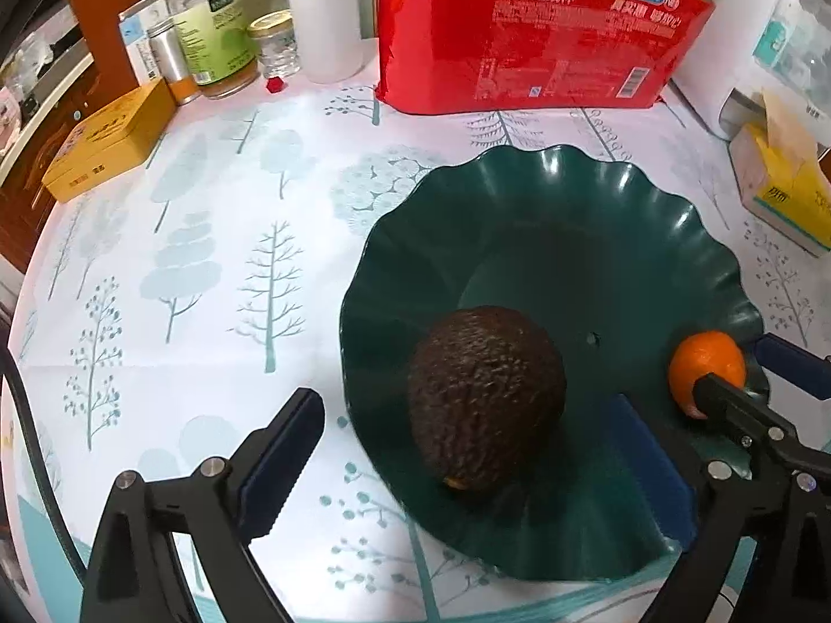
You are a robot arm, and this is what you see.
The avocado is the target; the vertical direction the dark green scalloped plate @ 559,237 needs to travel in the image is down.
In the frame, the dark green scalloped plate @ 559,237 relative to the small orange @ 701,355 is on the left.
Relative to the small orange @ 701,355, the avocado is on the left in the image.
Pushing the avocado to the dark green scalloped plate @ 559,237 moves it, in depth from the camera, farther
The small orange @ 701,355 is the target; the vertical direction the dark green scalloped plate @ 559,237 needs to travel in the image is down.
